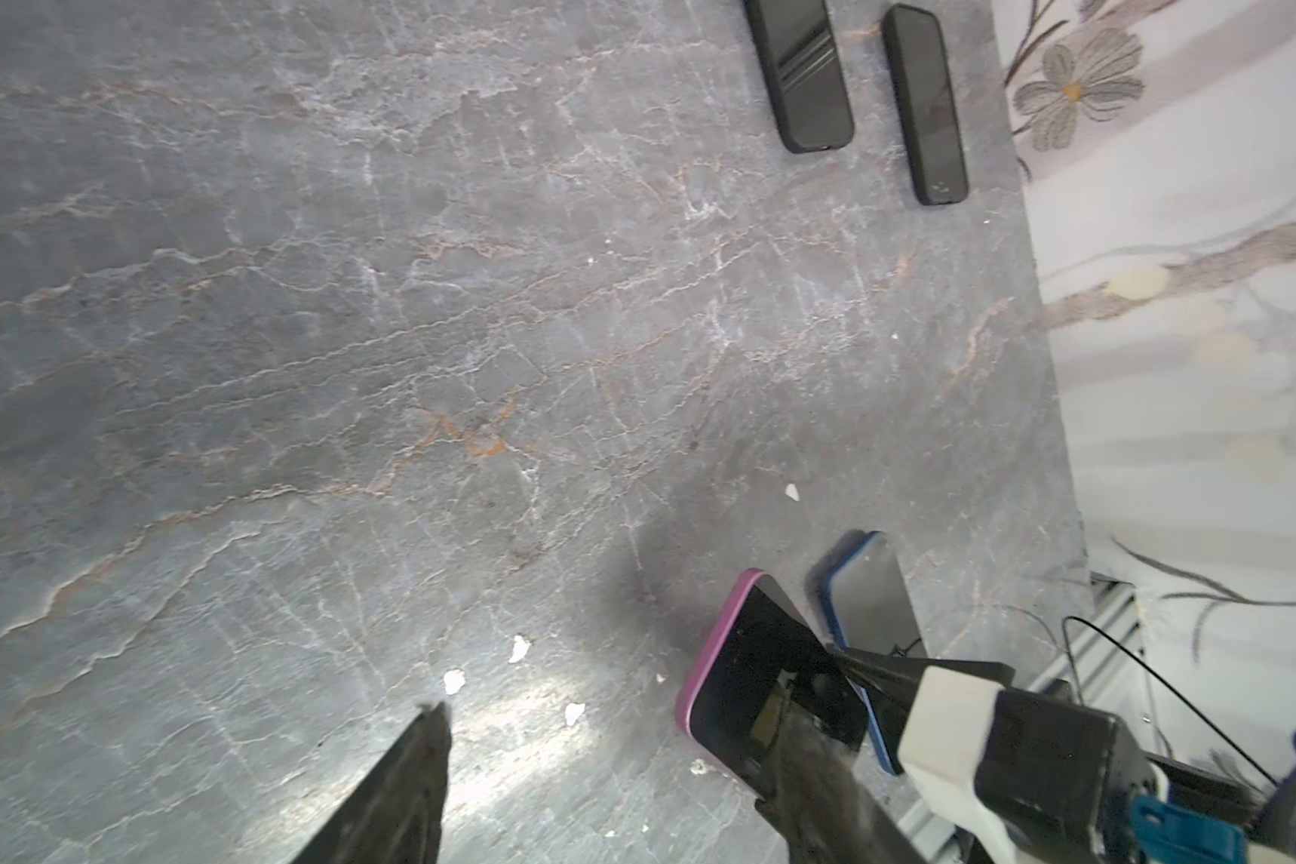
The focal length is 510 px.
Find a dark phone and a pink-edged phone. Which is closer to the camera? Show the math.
Dark phone: pixel (932, 111), depth ≈ 42.4 cm
Pink-edged phone: pixel (760, 649), depth ≈ 21.9 cm
Comparison: 21.9 < 42.4
Closer: pink-edged phone
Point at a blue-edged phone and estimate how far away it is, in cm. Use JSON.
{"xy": [866, 605], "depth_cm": 33.5}
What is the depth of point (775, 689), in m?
0.225
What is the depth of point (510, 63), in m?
0.245
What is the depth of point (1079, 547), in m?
0.529
